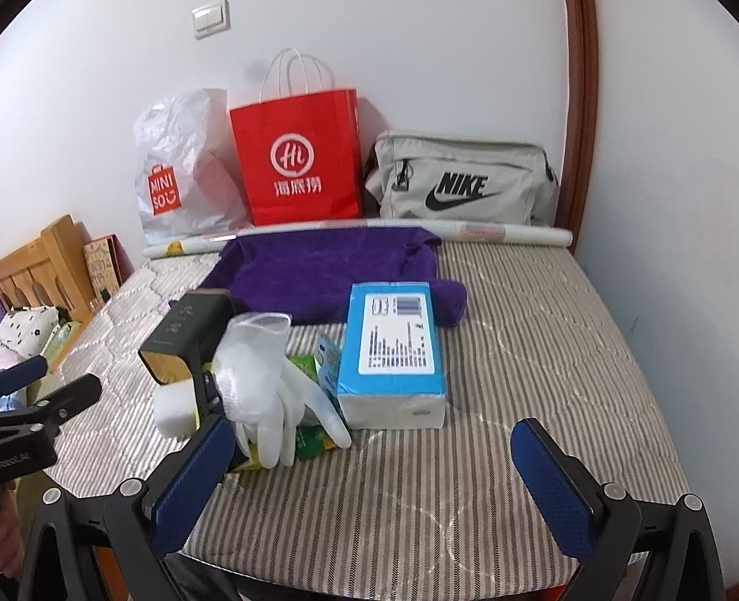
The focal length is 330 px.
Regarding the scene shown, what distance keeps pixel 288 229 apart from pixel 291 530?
19.01 inches

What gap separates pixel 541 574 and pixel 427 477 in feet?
0.44

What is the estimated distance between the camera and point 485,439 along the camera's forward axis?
0.27 meters

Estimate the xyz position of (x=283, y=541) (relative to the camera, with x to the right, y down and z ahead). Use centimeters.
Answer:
(-6.9, 18.8, 20.1)

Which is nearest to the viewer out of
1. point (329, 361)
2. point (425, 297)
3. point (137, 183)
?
point (329, 361)

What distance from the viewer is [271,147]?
558 mm

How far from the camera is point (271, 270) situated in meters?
0.52

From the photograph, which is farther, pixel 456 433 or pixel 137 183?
pixel 137 183

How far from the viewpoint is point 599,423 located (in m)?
0.26

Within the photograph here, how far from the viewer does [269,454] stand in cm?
23.9

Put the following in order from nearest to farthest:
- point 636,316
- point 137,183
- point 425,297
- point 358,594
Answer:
1. point 358,594
2. point 425,297
3. point 636,316
4. point 137,183

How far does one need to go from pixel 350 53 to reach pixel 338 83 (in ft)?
0.24

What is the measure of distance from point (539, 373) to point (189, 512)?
0.35 m

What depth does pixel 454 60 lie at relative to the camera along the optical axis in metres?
0.54

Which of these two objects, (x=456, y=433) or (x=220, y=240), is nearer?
(x=456, y=433)

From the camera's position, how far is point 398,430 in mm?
281

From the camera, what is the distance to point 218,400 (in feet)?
0.83

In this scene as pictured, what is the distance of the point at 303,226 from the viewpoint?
1.885ft

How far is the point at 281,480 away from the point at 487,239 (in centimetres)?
49.8

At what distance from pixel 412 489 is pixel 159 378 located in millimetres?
313

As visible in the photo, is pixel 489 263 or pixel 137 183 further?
pixel 137 183

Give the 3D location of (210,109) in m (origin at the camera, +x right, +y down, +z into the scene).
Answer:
(-0.313, -0.384, 0.516)

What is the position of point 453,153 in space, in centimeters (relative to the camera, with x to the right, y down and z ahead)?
(15.1, -27.1, 54.6)
